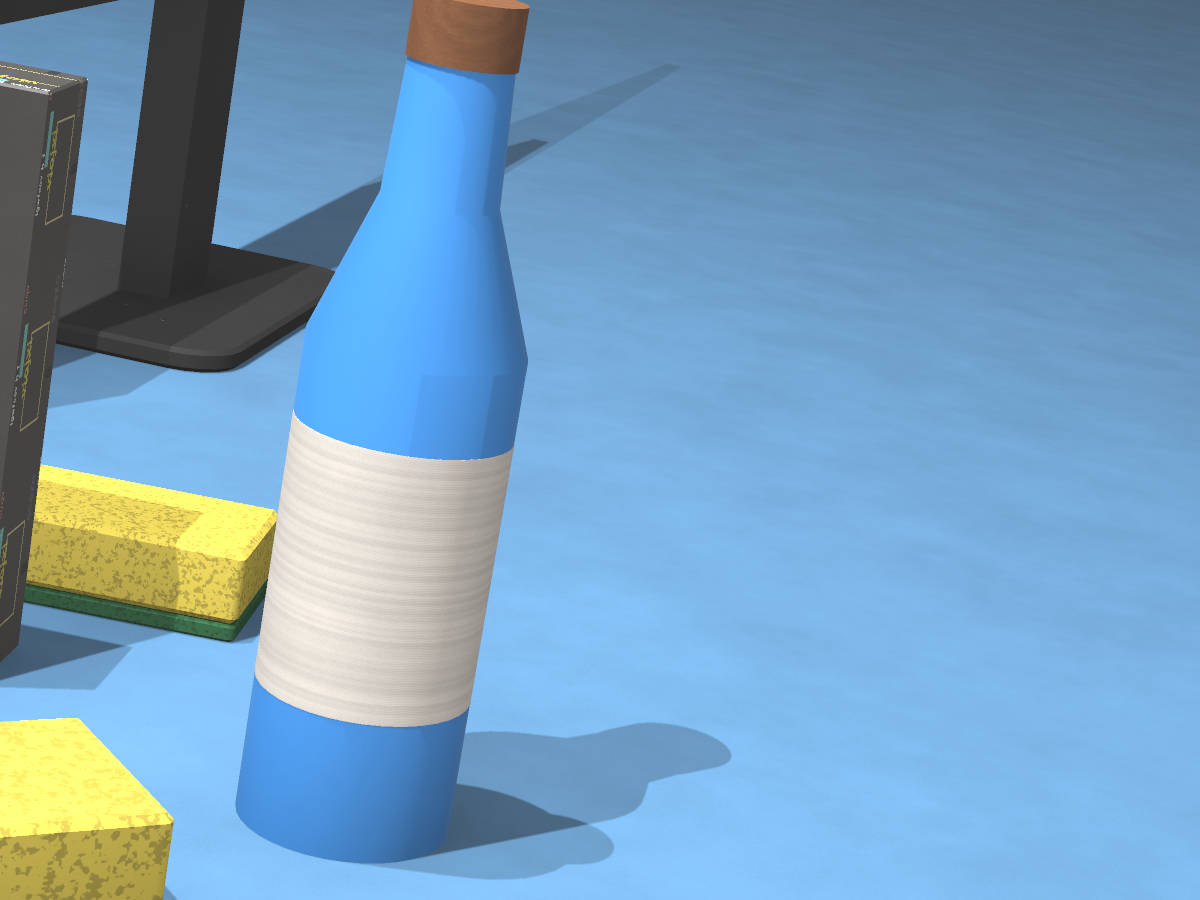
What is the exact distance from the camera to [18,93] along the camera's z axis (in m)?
0.77

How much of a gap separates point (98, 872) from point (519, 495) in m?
0.46

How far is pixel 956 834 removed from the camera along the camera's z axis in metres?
0.84

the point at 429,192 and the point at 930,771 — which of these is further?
the point at 930,771

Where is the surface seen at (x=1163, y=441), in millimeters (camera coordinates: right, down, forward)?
(285, -4, 1399)

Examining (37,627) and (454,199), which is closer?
(454,199)

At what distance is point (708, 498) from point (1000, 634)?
0.528 feet

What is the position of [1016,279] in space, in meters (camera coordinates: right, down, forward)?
(0.267, -0.109, 1.771)

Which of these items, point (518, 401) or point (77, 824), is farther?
point (518, 401)

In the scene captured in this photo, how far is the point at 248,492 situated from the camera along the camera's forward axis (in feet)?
3.45

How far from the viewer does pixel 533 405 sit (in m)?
1.25

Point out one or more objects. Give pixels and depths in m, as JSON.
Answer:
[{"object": "bottle", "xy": [396, 474], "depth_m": 0.717}]

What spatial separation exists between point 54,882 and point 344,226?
3.061ft

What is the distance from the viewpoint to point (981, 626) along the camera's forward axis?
1047 mm

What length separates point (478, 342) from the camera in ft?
2.35

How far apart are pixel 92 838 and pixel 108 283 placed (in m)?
0.66

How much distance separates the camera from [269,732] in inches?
29.38

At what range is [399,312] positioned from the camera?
0.71 metres
